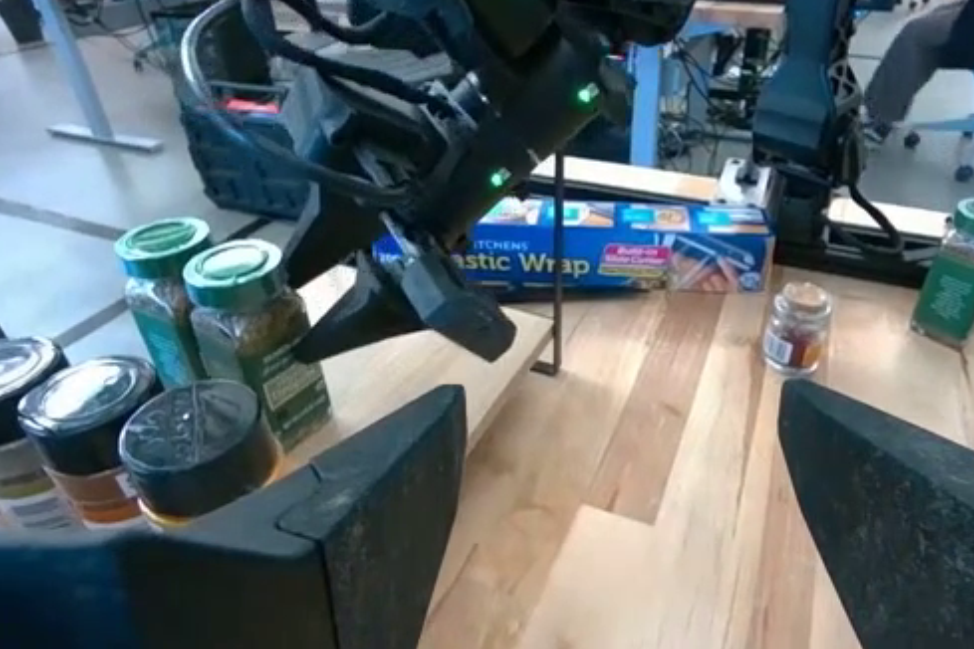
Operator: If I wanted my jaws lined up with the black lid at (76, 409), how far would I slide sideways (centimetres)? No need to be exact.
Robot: left: 18
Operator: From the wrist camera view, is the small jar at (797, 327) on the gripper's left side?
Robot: no
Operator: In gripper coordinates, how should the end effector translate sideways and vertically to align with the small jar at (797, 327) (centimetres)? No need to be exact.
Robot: right: 15 / down: 12
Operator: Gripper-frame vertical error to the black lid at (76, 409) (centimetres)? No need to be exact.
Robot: down: 6
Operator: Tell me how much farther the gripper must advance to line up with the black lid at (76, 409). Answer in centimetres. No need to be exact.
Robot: 10
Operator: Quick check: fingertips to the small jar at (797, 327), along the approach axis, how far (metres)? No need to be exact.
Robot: 0.33
